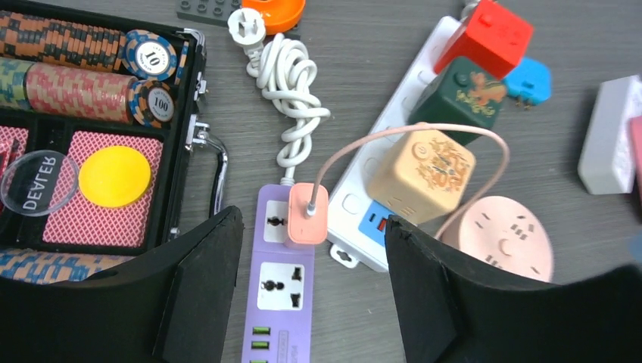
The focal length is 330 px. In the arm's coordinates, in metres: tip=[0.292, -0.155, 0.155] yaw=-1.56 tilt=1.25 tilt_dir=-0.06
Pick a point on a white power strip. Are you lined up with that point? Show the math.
White power strip: at (357, 215)
Going straight down, the gripper lands at: (283, 258)
Offset right in the picture ~ 0.060 m
Offset up in the picture ~ 0.038 m
Picture right, in the arm's axes = (cos(yaw), sin(yaw)) = (cos(-1.56), sin(-1.56)) = (0.011, -1.000)
Picture up, in the arm's axes = (-sin(yaw), cos(yaw)) = (1.000, 0.011)
Move = offset right * picture right + offset up * picture up = 0.060 * (0.011, -1.000) + 0.038 * (1.000, 0.011) = (0.039, -0.060) m
Target = tip + move = (0.292, -0.155) + (0.039, -0.060) = (0.331, -0.215) m
Length of the move = sqrt(0.039**2 + (-0.060)**2) = 0.072 m
Lined up (within 0.02 m)? 0.072 >= 0.02, so no
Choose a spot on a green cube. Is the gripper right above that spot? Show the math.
Green cube: at (462, 96)
Going straight down, the gripper lands at: (283, 258)
Offset right in the picture ~ 0.134 m
Offset up in the picture ~ 0.127 m
Picture right, in the arm's axes = (cos(yaw), sin(yaw)) = (cos(-1.56), sin(-1.56)) = (0.011, -1.000)
Picture up, in the arm's axes = (-sin(yaw), cos(yaw)) = (1.000, 0.011)
Move = offset right * picture right + offset up * picture up = 0.134 * (0.011, -1.000) + 0.127 * (1.000, 0.011) = (0.128, -0.133) m
Target = tip + move = (0.292, -0.155) + (0.128, -0.133) = (0.420, -0.288) m
Length of the move = sqrt(0.128**2 + (-0.133)**2) = 0.185 m
Lined up (within 0.02 m)? 0.185 >= 0.02, so no
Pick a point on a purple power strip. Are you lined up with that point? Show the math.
Purple power strip: at (282, 272)
Going straight down, the gripper lands at: (283, 258)
Offset right in the picture ~ -0.001 m
Offset up in the picture ~ -0.011 m
Picture right, in the arm's axes = (cos(yaw), sin(yaw)) = (cos(-1.56), sin(-1.56)) = (0.011, -1.000)
Picture up, in the arm's axes = (-sin(yaw), cos(yaw)) = (1.000, 0.011)
Move = offset right * picture right + offset up * picture up = -0.001 * (0.011, -1.000) + (-0.011) * (1.000, 0.011) = (-0.011, 0.001) m
Target = tip + move = (0.292, -0.155) + (-0.011, 0.001) = (0.281, -0.154) m
Length of the move = sqrt((-0.011)**2 + 0.001**2) = 0.011 m
Lined up (within 0.02 m)? 0.011 < 0.02, so yes
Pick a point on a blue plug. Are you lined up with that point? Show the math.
Blue plug: at (527, 81)
Going straight down, the gripper lands at: (283, 258)
Offset right in the picture ~ 0.289 m
Offset up in the picture ~ 0.223 m
Picture right, in the arm's axes = (cos(yaw), sin(yaw)) = (cos(-1.56), sin(-1.56)) = (0.011, -1.000)
Picture up, in the arm's axes = (-sin(yaw), cos(yaw)) = (1.000, 0.011)
Move = offset right * picture right + offset up * picture up = 0.289 * (0.011, -1.000) + 0.223 * (1.000, 0.011) = (0.226, -0.287) m
Target = tip + move = (0.292, -0.155) + (0.226, -0.287) = (0.518, -0.442) m
Length of the move = sqrt(0.226**2 + (-0.287)**2) = 0.365 m
Lined up (within 0.02 m)? 0.365 >= 0.02, so no
